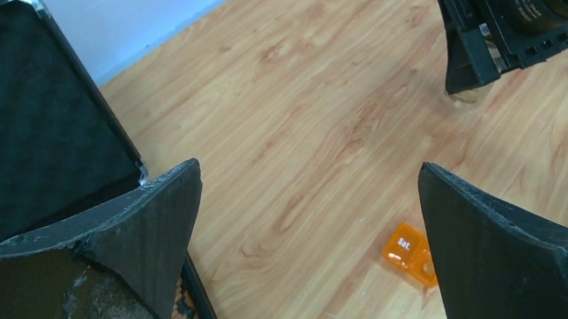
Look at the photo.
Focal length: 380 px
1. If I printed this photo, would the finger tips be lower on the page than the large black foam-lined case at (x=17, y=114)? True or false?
True
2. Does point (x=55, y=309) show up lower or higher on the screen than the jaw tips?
Lower
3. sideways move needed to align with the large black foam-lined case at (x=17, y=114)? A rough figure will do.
27 cm to the left
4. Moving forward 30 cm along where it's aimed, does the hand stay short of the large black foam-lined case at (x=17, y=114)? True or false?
False
